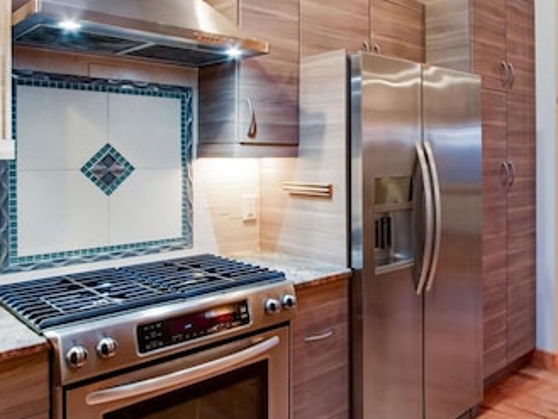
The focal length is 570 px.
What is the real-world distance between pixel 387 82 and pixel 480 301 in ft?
4.26

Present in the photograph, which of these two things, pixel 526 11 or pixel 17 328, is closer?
pixel 17 328

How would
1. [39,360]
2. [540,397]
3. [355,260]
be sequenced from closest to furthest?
1. [39,360]
2. [355,260]
3. [540,397]

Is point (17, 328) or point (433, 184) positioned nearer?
point (17, 328)

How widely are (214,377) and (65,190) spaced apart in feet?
3.11

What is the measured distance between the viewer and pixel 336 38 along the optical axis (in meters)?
2.68

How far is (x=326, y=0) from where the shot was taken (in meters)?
2.63

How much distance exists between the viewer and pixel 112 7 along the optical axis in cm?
192

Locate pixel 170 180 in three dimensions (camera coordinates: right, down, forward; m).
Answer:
(-0.46, -0.13, 2.59)

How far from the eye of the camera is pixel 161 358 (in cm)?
178

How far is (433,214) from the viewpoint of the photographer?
2487mm

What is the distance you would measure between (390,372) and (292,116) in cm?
119

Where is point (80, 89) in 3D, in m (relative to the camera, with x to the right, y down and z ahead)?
(-0.75, -0.47, 2.33)

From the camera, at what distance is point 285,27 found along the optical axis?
2491 mm

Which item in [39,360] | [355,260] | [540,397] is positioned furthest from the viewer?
[540,397]

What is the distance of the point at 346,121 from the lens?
2.31m

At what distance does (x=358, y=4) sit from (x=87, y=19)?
1.42 m

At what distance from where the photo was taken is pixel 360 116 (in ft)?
7.42

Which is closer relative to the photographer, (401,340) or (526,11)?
(401,340)

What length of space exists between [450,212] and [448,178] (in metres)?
0.16

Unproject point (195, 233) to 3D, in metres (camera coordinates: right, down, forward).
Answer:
(-0.36, 0.10, 2.67)

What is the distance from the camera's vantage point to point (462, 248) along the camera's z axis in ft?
8.92

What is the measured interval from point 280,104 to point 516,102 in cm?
164
